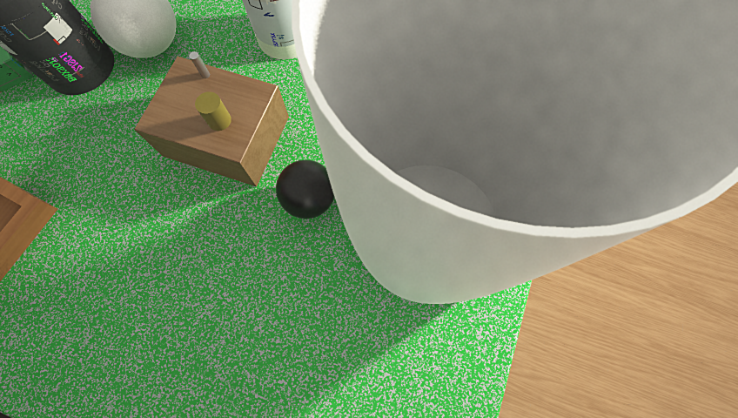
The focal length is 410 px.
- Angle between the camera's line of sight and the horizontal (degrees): 71
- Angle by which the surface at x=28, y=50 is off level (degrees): 90
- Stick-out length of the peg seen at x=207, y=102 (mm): 21
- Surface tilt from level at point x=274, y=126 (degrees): 90
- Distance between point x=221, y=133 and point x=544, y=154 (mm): 197
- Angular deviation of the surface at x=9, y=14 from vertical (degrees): 0
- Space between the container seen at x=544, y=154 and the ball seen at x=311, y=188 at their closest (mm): 14
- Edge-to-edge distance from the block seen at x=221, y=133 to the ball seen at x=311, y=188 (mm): 21
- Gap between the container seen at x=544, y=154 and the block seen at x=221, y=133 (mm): 73
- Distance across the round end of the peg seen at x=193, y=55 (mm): 6
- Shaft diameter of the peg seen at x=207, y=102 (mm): 15
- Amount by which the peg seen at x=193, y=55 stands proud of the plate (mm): 20
